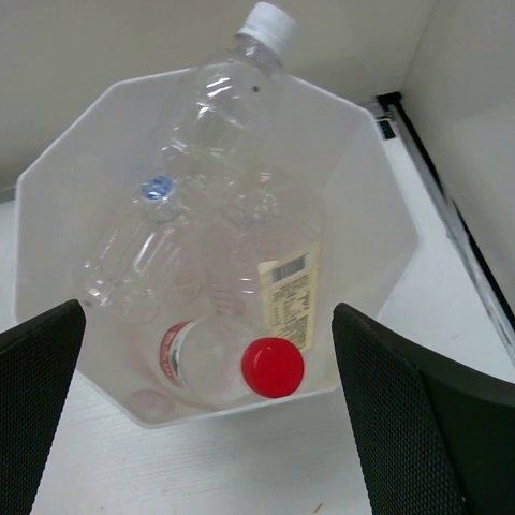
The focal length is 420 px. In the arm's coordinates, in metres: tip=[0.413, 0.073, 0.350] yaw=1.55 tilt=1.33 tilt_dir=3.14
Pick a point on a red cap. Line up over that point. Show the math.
Red cap: at (273, 367)
Where the gripper would land: (245, 410)
Gap right in the picture ~ 0.024 m
Gap up in the picture ~ -0.004 m
Picture right, in the arm's axes = (cos(yaw), sin(yaw)) = (cos(1.55), sin(1.55)) = (0.021, 1.000)
Picture up, in the arm's axes = (-sin(yaw), cos(yaw)) = (-1.000, 0.021)
Move = gap right * picture right + gap up * picture up = 0.024 * (0.021, 1.000) + (-0.004) * (-1.000, 0.021) = (0.005, 0.024) m
Target = tip + move = (0.413, 0.073) + (0.005, 0.024) = (0.418, 0.097) m
Distance to move = sqrt(0.005**2 + 0.024**2) = 0.025 m
Already lined up (within 0.02 m)? 0.025 >= 0.02, so no
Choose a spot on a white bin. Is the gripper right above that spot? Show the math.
White bin: at (327, 142)
Where the gripper would land: (245, 410)
Gap right in the picture ~ 0.066 m
Gap up in the picture ~ 0.140 m
Picture right, in the arm's axes = (cos(yaw), sin(yaw)) = (cos(1.55), sin(1.55)) = (0.021, 1.000)
Picture up, in the arm's axes = (-sin(yaw), cos(yaw)) = (-1.000, 0.021)
Move = gap right * picture right + gap up * picture up = 0.066 * (0.021, 1.000) + 0.140 * (-1.000, 0.021) = (-0.139, 0.069) m
Target = tip + move = (0.413, 0.073) + (-0.139, 0.069) = (0.274, 0.142) m
Distance to move = sqrt((-0.139)**2 + 0.069**2) = 0.155 m
Lined up (within 0.02 m)? 0.155 >= 0.02, so no
